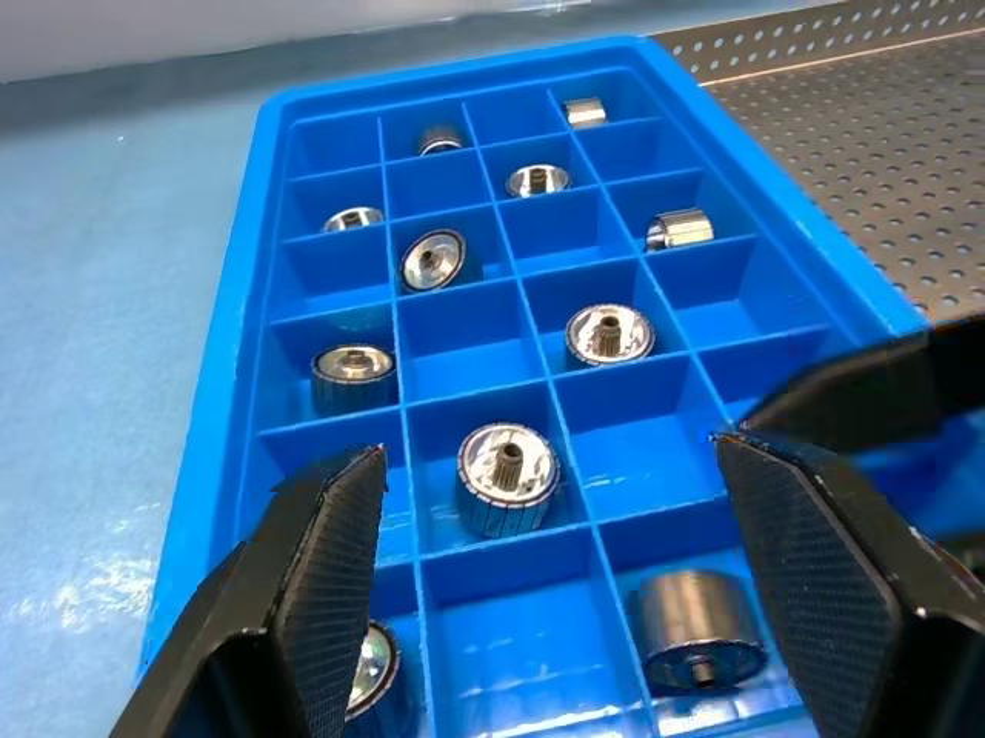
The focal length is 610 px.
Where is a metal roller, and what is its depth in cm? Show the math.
Position in the image: (699, 634)
Edges: (692, 571), (709, 691)
Size in the image = √((709 - 692)² + (691 - 571)²) = 121 px
Actual size ≈ 3.5 cm
Distance from the camera = focal length · actual size / size in the image = 610 · 3.5 / 121 = 17.6 cm
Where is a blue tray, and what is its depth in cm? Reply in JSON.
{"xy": [511, 626], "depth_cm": 19.6}
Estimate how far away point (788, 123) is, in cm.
39.5
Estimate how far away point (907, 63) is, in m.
0.43
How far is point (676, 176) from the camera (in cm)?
30.0
